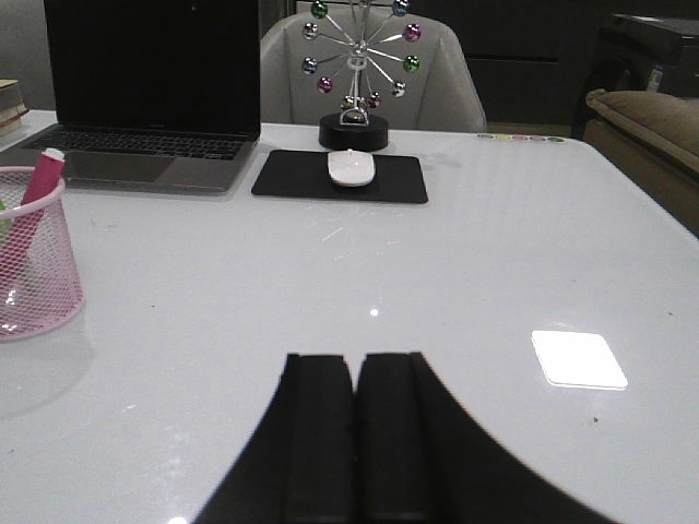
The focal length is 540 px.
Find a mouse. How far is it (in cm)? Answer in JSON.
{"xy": [351, 168], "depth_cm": 65.1}
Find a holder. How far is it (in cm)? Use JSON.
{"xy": [42, 295], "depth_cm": 38.5}
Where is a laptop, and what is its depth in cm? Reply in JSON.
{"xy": [156, 76], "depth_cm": 77.2}
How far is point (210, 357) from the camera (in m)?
0.376
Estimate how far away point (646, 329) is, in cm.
42.8
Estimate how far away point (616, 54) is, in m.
1.919
